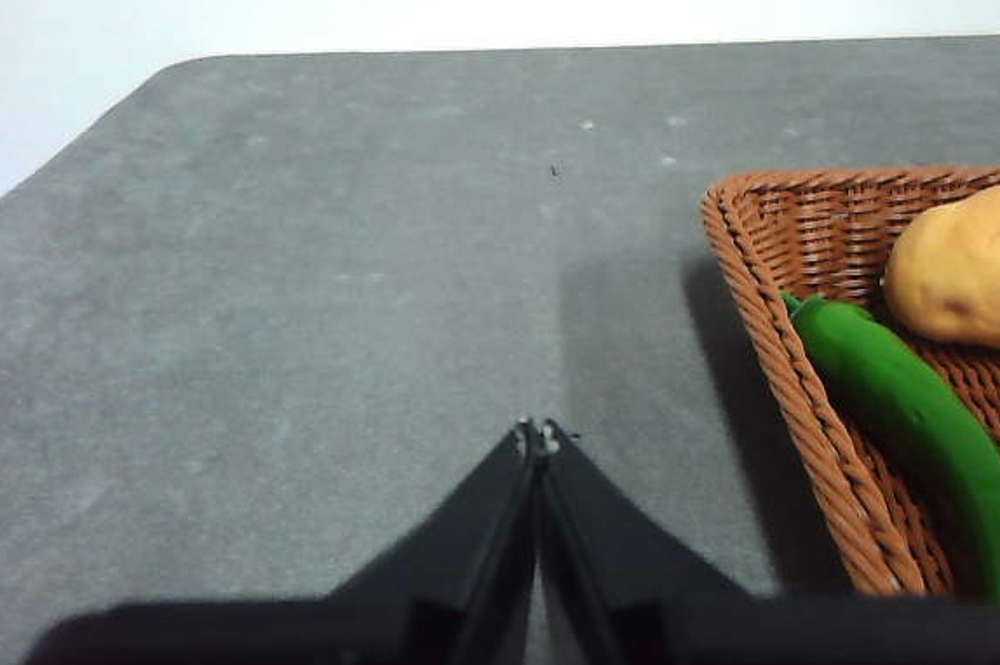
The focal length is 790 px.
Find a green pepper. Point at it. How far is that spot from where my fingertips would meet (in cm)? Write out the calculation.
Where the fingertips would meet: at (541, 476), depth ≈ 12.3 cm
Green pepper: at (922, 427), depth ≈ 25.3 cm
Forward = object depth - fingertip depth = 25.3 - 12.3 = 13.0 cm
Right of the fingertips ≈ 12.2 cm
Down from the fingertips ≈ 1.5 cm
Distance = sqrt(forward^2 + right^2 + down^2) = sqrt(13.0^2 + 12.2^2 + 1.5^2) = 17.9 cm
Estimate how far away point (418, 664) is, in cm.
5.4
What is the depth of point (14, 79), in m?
0.746
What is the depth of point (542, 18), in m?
0.744
